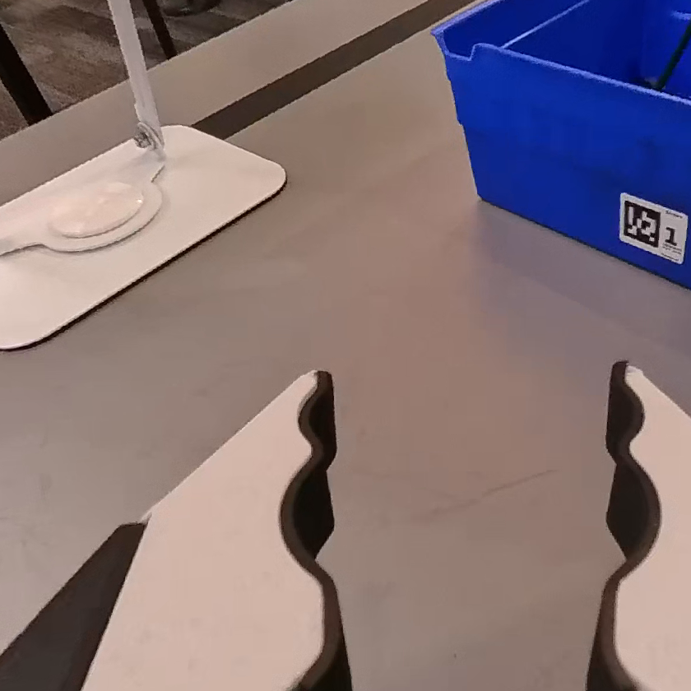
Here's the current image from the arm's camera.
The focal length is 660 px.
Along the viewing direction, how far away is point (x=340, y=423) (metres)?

0.332

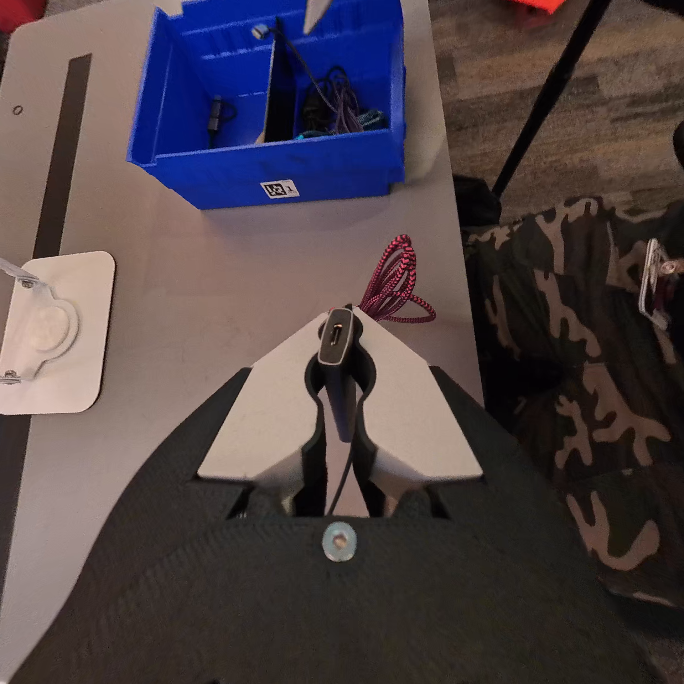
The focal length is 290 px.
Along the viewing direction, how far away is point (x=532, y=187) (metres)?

1.062

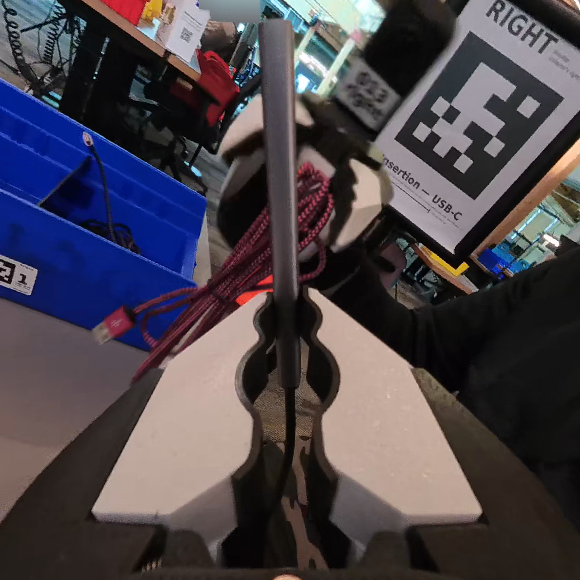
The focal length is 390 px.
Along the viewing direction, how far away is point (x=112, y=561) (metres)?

0.052

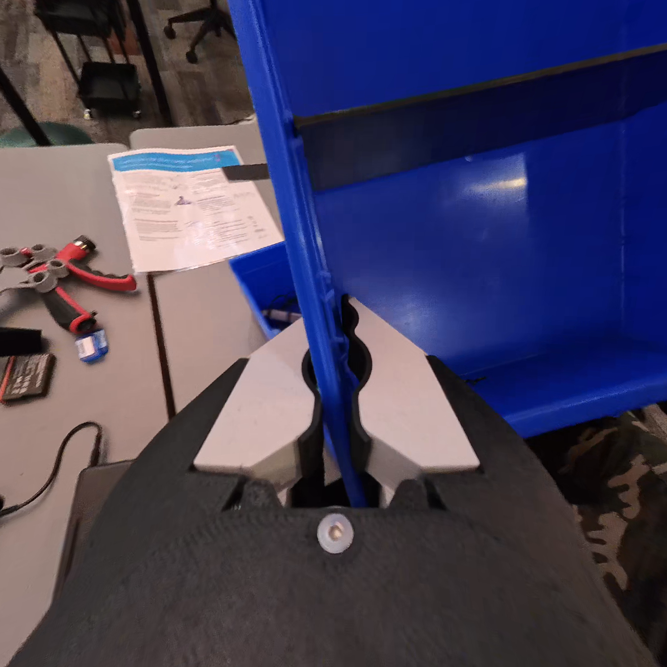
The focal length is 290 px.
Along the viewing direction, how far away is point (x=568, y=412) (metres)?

0.147

